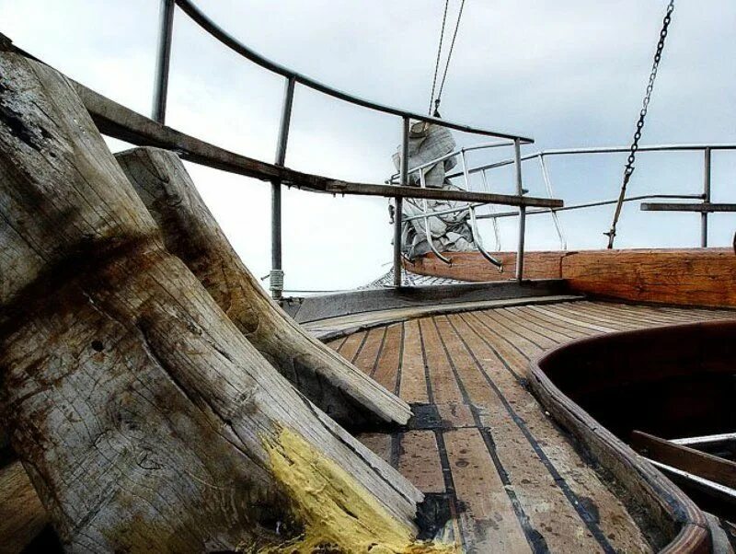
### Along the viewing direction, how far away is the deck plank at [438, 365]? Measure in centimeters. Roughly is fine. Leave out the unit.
181

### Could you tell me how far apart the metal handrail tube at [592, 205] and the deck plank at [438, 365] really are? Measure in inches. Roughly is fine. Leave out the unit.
114

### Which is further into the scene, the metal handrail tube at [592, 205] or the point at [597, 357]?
metal handrail tube at [592, 205]

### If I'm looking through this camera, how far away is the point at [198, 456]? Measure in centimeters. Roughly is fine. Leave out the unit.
84

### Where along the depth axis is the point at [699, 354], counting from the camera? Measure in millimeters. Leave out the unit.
2294

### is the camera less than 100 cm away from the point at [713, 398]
No

